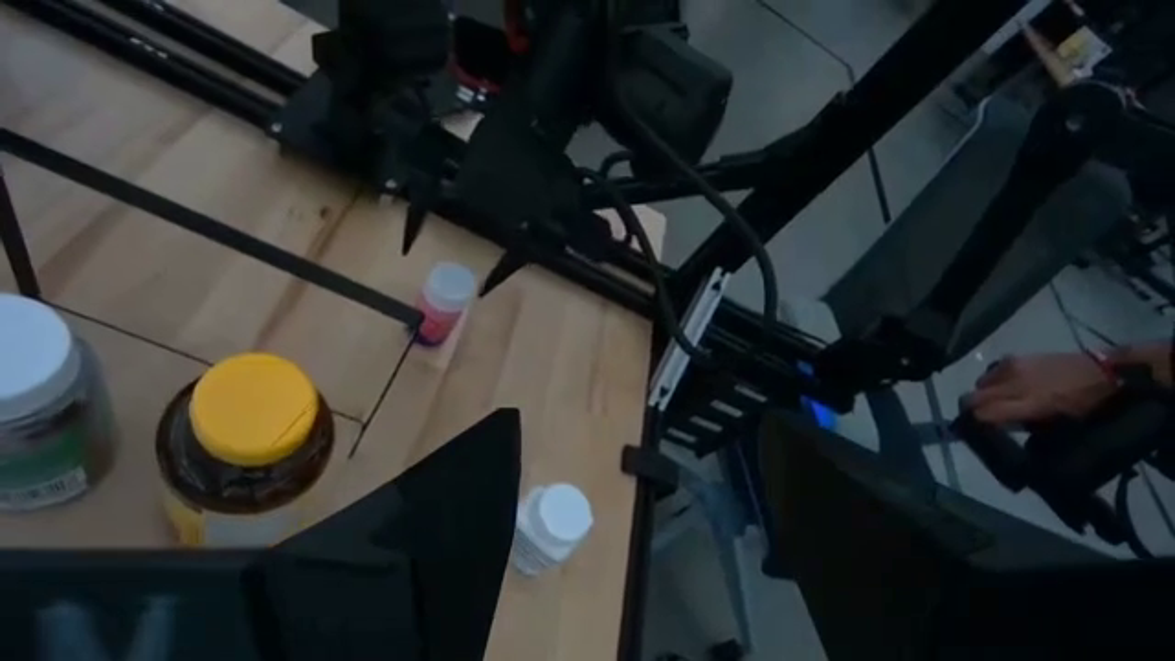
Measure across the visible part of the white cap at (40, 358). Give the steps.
Real span ≈ 4.3 cm
Edges: (40, 303), (40, 408)
Apparent span = 408 − 303 = 105 px
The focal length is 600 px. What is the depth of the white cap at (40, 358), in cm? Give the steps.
Depth = focal length × real span ÷ apparent span = 600 × 4.3 ÷ 105 = 24.6 cm
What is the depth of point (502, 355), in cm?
54.3
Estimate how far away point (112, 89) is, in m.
0.492
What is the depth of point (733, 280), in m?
0.631
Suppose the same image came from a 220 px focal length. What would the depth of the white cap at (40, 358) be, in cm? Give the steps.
Depth = focal length × real span ÷ apparent span = 220 × 4.3 ÷ 105 = 9.0 cm
